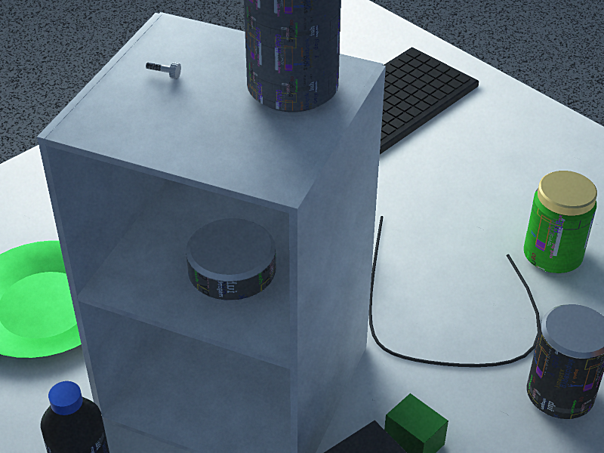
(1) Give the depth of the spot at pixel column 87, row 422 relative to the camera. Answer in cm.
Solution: 100.1
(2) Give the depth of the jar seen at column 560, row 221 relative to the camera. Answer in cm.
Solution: 123.5
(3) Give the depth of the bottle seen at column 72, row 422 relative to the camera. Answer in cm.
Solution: 99.2
